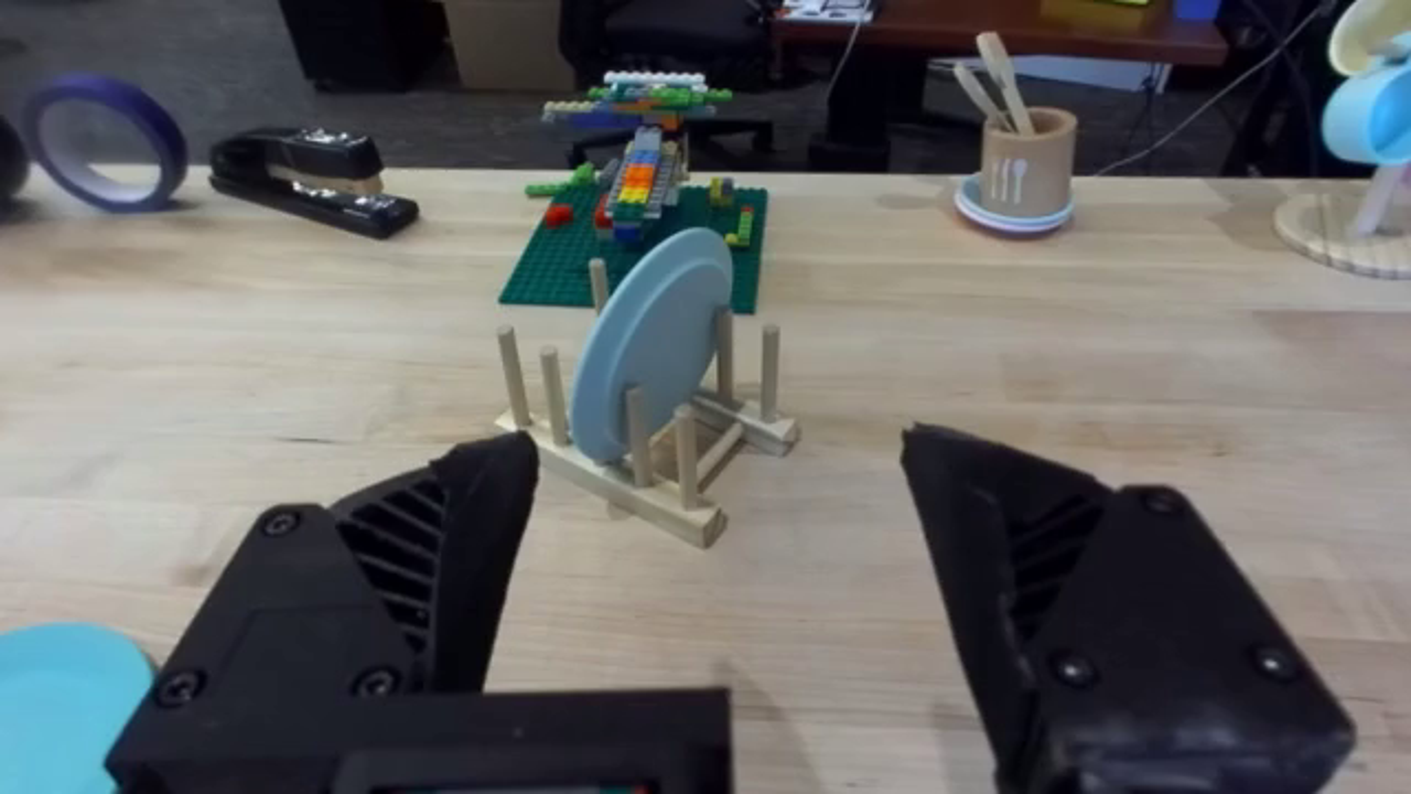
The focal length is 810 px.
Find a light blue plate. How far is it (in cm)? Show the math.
Pixel: (649, 349)
Edge pixels: (594, 459), (708, 231)
Apparent size = √((708 - 594)² + (459 - 231)²) = 255 px
Physical size ≈ 10.9 cm
Depth = focal length · physical size / apparent size = 810 · 10.9 / 255 = 34.6 cm
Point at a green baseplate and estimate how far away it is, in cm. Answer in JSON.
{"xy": [545, 283], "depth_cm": 51.9}
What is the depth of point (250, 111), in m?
3.046
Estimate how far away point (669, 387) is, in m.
0.362
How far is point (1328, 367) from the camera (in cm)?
44.5
